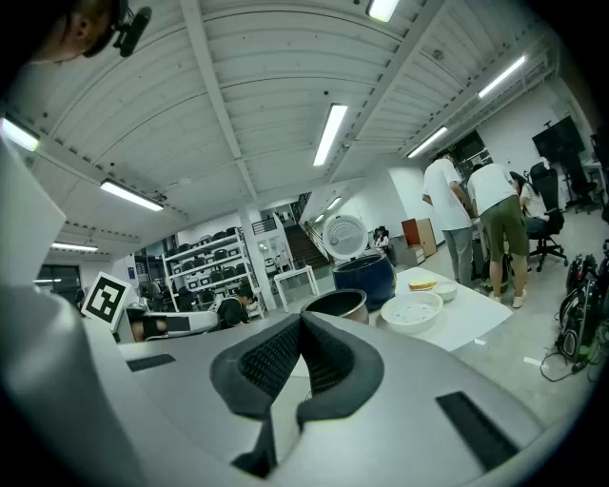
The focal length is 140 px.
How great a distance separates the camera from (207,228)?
4015mm

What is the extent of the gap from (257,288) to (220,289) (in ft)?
3.105

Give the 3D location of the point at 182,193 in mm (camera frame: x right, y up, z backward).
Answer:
(-2403, 933, -2297)

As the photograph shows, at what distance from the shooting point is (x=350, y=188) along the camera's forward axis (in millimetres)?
4663

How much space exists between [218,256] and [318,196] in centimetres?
365.2

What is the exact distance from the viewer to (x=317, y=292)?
9.684 ft

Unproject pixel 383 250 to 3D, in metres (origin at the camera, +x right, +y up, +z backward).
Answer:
(1.925, -0.248, -3.122)

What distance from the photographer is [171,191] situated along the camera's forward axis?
208.1 centimetres

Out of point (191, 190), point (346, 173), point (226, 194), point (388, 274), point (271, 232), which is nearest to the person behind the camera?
point (388, 274)

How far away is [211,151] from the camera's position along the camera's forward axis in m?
1.727

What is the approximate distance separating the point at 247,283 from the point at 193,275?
60.27 inches

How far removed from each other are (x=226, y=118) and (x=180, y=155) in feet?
3.205

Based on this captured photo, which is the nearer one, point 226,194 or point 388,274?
point 388,274

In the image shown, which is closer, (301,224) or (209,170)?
(209,170)

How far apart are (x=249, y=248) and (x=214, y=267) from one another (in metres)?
1.009

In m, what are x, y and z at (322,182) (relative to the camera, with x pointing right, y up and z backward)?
(0.538, 1.602, -3.771)

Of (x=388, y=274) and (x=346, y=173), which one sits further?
(x=346, y=173)

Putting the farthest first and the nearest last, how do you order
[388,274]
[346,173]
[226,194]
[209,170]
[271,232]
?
[271,232]
[346,173]
[226,194]
[209,170]
[388,274]

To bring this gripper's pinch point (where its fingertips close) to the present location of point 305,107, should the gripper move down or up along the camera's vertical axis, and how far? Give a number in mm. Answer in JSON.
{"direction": "up", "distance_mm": 1844}

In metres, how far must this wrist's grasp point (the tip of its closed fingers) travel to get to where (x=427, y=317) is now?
0.512

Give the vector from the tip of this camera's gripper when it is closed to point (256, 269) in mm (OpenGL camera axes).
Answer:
(-1080, -643, -3151)

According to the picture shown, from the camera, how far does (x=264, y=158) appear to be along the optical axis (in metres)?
2.340

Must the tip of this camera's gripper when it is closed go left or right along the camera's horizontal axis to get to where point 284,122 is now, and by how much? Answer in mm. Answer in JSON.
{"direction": "left", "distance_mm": 243}

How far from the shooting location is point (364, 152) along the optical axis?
2.977 meters

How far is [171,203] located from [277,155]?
2.453 m

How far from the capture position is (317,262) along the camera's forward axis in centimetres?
564.8

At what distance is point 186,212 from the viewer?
9.869ft
